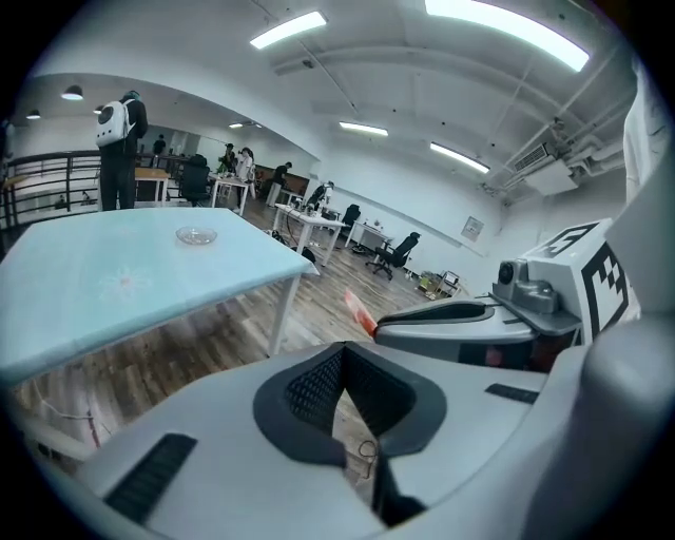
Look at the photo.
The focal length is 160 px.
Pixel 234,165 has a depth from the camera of 288.9 cm.
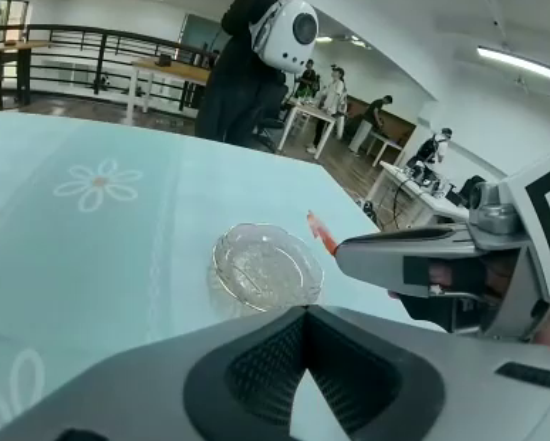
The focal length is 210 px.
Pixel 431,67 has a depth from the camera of 293.2 cm.
